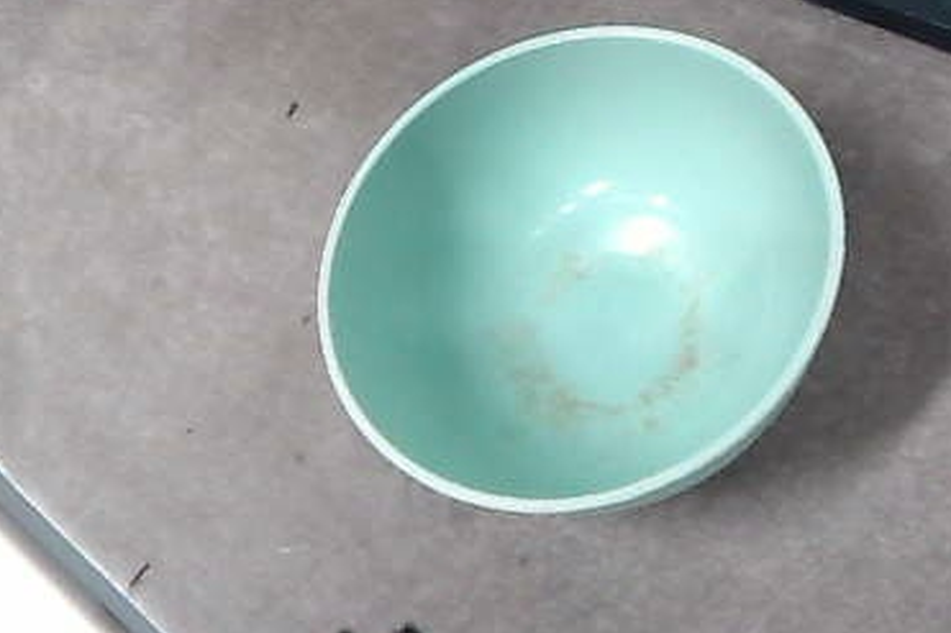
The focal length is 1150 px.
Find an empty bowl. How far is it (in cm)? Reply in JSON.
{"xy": [583, 267], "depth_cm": 31.6}
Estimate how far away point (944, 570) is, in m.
0.261
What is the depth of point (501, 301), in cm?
31.9
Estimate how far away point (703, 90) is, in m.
0.264
